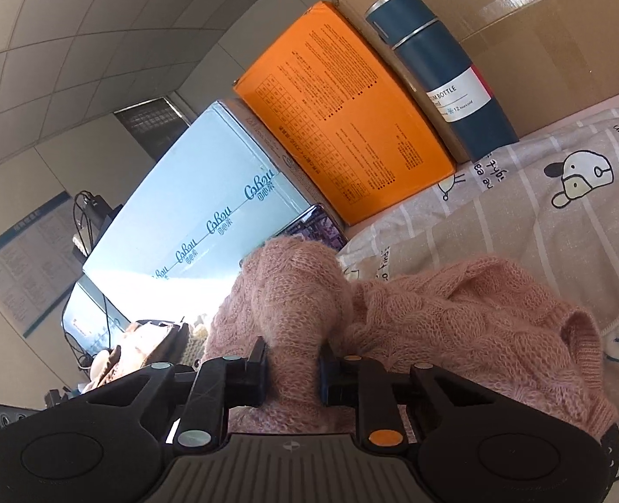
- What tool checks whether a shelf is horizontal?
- A spirit level
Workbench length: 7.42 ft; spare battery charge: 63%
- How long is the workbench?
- 7.42 ft
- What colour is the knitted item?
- Dusty pink
- Guess how far the blue bottle seen at (444,71) is from the lens. A rough figure will do.
- 261 mm
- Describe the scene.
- A black gripper is in front of a bunched-up, cable-knit pink item lying on fabric with cartoon drawings. Behind it are a light blue box, an orange box, a dark blue cylindrical bottle and a large cardboard surface. The view is tilted, with a panelled ceiling, cables and a wall poster at the left.
- What's the distance from my viewpoint to point (507,183)? A rough figure will do.
- 225 mm
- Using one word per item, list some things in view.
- Gripper, knitwear, boxes, bottle, cables, ceiling
